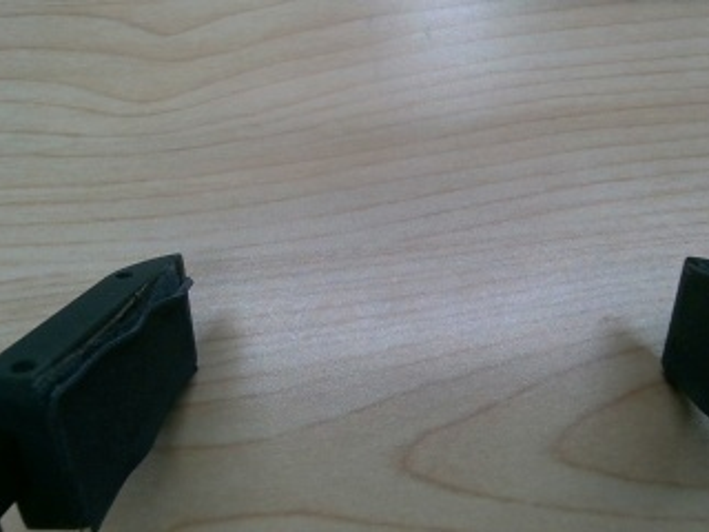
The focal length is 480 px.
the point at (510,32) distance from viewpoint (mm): 130
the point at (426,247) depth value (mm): 105
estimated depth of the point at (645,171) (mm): 109
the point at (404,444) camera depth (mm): 88
